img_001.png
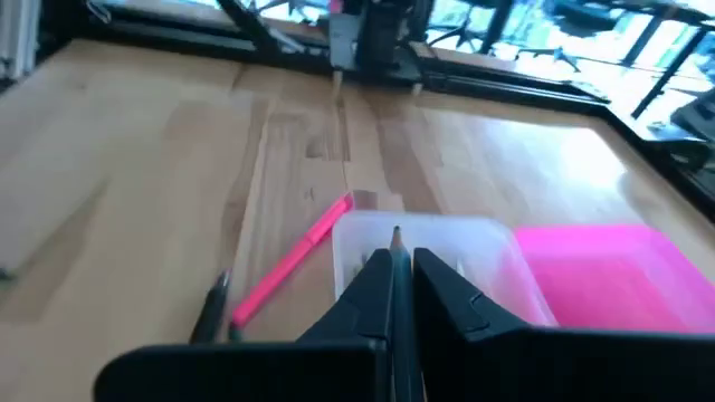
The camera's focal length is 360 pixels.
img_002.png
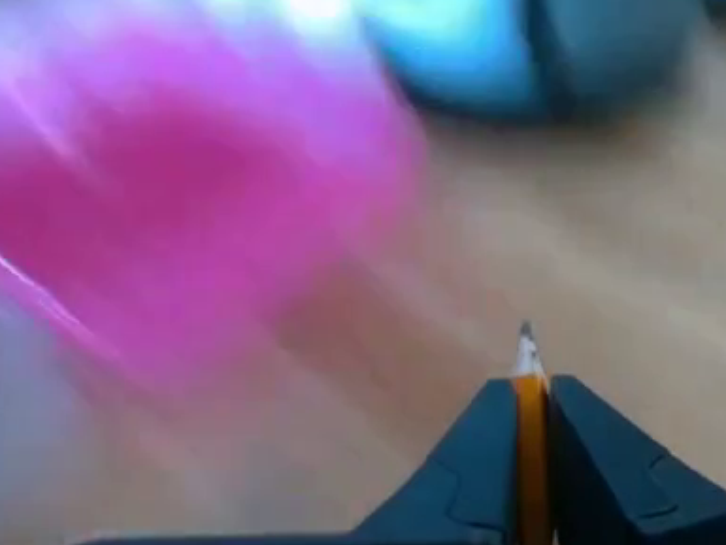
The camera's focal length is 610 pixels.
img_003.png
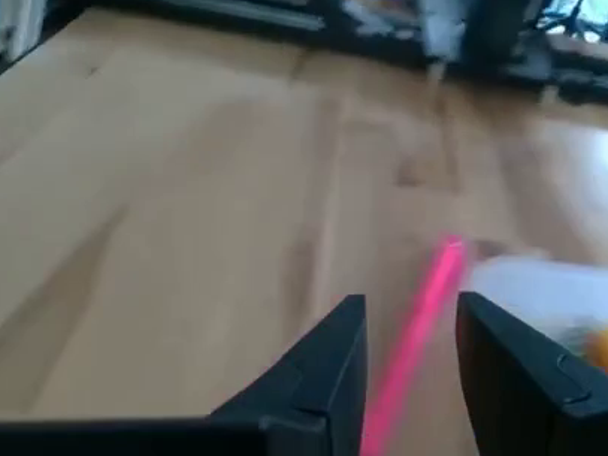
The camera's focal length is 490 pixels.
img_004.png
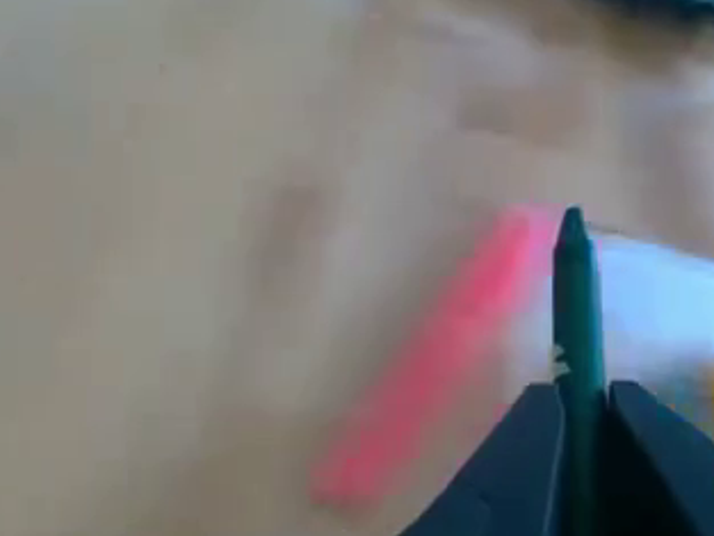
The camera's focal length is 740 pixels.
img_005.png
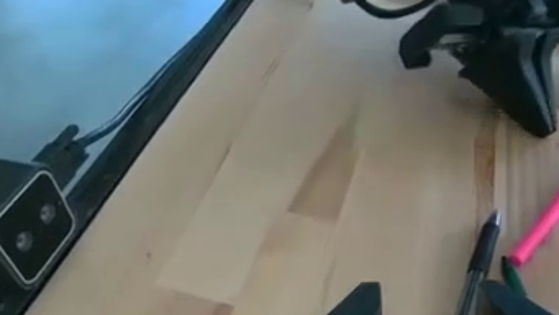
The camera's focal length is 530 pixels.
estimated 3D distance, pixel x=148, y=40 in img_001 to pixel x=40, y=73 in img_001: 11.6 cm.
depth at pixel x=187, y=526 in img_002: 16.4 cm.
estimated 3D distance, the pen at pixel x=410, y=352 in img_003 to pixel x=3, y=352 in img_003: 16.4 cm.
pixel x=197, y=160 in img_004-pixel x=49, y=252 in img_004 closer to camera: Pixel x=49, y=252 in img_004.
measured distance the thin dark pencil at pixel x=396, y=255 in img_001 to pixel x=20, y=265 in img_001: 24.2 cm.
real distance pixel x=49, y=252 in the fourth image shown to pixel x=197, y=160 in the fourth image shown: 5.5 cm.
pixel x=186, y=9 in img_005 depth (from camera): 240.0 cm.
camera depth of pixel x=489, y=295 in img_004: 23.3 cm.
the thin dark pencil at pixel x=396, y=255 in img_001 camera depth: 10.2 cm.
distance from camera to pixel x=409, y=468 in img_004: 18.9 cm.
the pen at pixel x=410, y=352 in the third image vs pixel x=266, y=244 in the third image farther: Pixel x=266, y=244 in the third image.
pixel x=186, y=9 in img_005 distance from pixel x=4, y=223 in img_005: 225.0 cm.
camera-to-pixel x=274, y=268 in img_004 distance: 22.7 cm.
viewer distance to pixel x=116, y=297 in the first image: 21.2 cm.
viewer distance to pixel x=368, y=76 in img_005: 42.8 cm.
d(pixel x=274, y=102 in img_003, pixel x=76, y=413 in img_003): 24.4 cm.
